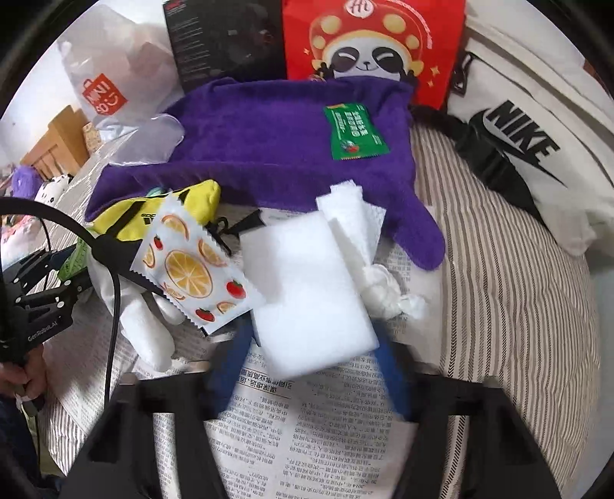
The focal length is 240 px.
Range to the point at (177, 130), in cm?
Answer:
Close to 22.9 cm.
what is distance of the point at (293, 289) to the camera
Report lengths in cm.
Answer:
It's roughly 11.1 cm from the lens.
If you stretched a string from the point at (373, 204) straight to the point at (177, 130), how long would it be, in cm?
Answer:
About 25.8 cm, straight-line.
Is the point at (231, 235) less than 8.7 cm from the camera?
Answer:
No
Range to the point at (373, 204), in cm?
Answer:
About 15.1 cm from the camera.
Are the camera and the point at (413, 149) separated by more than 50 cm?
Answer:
No
